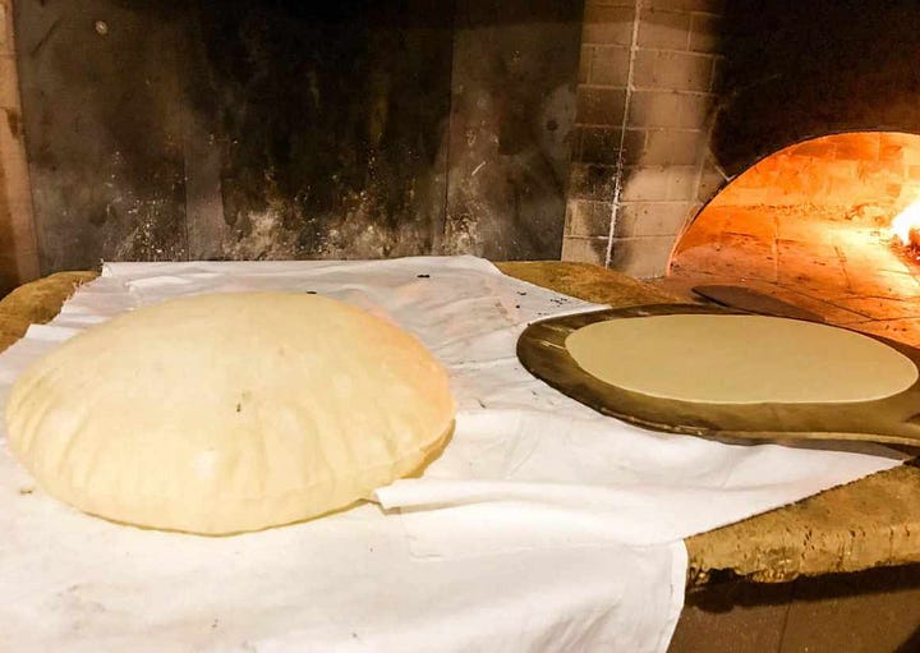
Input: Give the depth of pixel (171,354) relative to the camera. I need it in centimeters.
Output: 72.1 cm.
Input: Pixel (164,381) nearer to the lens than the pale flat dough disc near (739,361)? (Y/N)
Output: Y.
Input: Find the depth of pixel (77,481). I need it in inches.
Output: 26.5 in.
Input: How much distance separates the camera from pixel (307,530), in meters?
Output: 0.673 m.
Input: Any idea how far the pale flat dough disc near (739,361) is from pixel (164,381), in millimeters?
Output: 472 mm.
